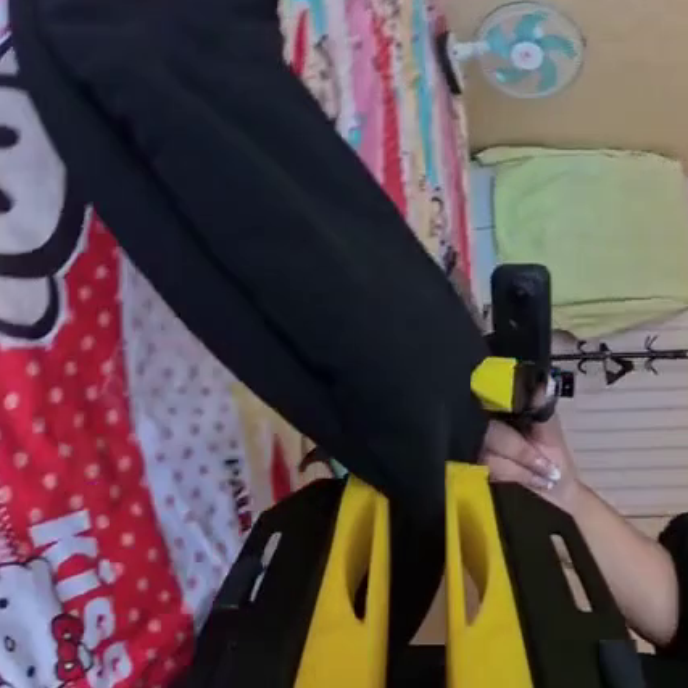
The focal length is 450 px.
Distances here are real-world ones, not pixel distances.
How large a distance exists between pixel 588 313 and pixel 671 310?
47.2 centimetres

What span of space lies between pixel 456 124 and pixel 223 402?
4.353 ft

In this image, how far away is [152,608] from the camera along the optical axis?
0.760 ft

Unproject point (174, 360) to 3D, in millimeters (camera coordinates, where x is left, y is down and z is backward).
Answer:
(117, 7, -310)

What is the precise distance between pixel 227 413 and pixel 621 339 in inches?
95.76

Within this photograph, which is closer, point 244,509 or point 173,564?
point 173,564

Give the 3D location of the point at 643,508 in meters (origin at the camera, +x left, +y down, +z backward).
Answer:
(-1.785, 0.899, -2.169)

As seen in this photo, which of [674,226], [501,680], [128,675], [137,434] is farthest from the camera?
[674,226]

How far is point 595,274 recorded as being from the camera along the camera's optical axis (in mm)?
2048

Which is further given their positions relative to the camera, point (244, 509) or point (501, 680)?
point (244, 509)

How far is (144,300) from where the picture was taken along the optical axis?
29.0cm

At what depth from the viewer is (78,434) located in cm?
22.8

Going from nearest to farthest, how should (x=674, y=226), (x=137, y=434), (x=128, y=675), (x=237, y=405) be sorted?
(x=128, y=675) → (x=137, y=434) → (x=237, y=405) → (x=674, y=226)

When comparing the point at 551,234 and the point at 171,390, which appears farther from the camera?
the point at 551,234

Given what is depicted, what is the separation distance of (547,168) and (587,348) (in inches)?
38.80

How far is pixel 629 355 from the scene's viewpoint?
215.5 cm

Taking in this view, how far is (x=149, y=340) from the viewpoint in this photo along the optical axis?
0.290m

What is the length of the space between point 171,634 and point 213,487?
0.108 metres

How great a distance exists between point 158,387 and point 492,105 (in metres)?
2.029

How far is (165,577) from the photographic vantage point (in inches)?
9.76

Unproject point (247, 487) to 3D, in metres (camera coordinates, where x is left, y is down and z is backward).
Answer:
(0.079, 0.110, -0.346)

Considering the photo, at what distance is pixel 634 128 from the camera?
5.997ft

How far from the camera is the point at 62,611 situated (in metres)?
0.184
